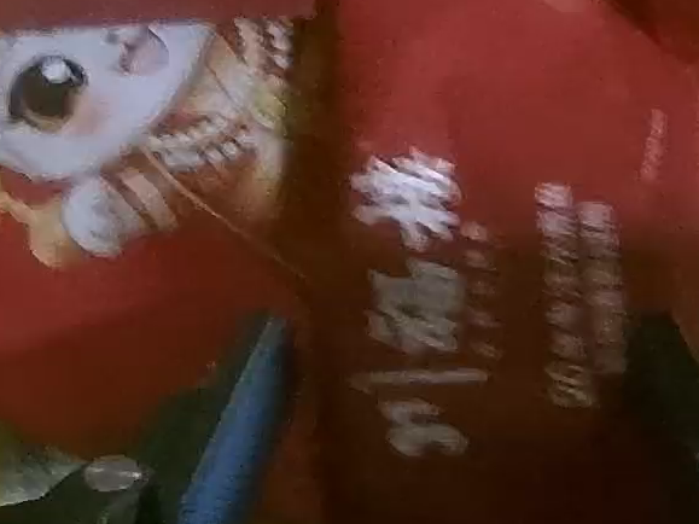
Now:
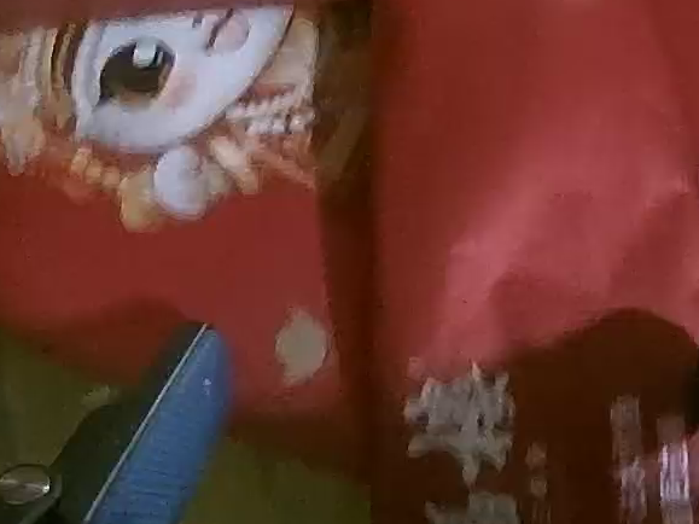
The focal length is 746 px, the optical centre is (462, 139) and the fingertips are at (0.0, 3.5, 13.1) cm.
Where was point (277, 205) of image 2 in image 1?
[195, 246]
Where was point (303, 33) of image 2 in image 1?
[223, 59]
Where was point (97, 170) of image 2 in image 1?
[4, 199]
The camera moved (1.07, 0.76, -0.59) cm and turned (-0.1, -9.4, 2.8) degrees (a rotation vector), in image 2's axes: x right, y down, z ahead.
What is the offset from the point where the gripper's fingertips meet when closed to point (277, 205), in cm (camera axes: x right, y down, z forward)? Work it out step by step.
Match in image 1: (195, 246)
Lens distortion: too large to triangulate
Depth ≈ 13.8 cm
Right of the camera = (x - centre x) * depth / focal length = (277 - 462) * 13.8 / 746 = -3.4 cm
Down from the camera = (y - centre y) * depth / focal length = (205 - 139) * 13.8 / 746 = 1.2 cm
From the fingertips = (right, down, depth) - fingertips = (-3.4, 1.2, 13.8) - (0.0, 3.5, 13.1) = (-3.4, -2.3, 0.7) cm
Between the fingers? no
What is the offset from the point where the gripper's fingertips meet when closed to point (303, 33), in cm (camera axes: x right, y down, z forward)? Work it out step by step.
Match in image 1: (223, 59)
Lens distortion: too large to triangulate
Depth ≈ 15.9 cm
Right of the camera = (x - centre x) * depth / focal length = (303 - 462) * 15.9 / 746 = -3.4 cm
Down from the camera = (y - centre y) * depth / focal length = (33 - 139) * 15.9 / 746 = -2.3 cm
From the fingertips = (right, down, depth) - fingertips = (-3.4, -2.3, 15.9) - (0.0, 3.5, 13.1) = (-3.4, -5.8, 2.8) cm
Between the fingers? no
